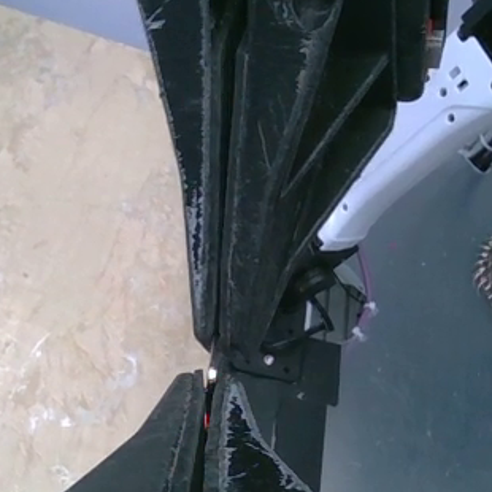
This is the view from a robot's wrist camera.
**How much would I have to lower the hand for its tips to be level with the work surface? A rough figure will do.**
47cm

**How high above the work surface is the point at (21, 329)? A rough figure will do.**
0cm

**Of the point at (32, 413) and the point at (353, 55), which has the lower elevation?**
The point at (32, 413)

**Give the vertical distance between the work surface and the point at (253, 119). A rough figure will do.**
50cm

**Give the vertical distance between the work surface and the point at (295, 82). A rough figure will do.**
51cm

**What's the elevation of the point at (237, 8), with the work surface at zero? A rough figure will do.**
51cm

